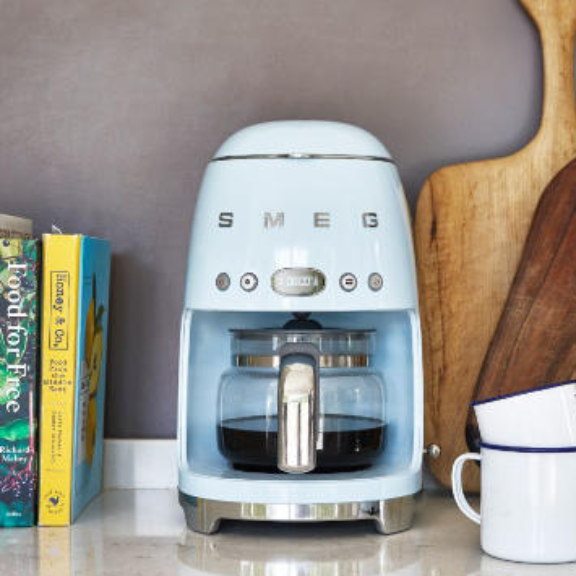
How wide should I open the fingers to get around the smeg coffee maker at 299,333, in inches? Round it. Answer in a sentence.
The real-world width of the smeg coffee maker at 299,333 is close to 8 in.
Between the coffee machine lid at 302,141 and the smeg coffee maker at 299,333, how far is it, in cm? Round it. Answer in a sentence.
Between the smeg coffee maker at 299,333 and the coffee machine lid at 302,141, the distance is 17 cm.
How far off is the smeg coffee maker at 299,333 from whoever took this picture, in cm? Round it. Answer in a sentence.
The distance from the camera to the smeg coffee maker at 299,333 is 135 cm.
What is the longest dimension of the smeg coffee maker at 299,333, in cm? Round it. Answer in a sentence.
From one end to the other, the smeg coffee maker at 299,333 is roughly 35 cm.
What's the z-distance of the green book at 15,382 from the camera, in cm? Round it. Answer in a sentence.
The green book at 15,382 is at a depth of 139 cm.
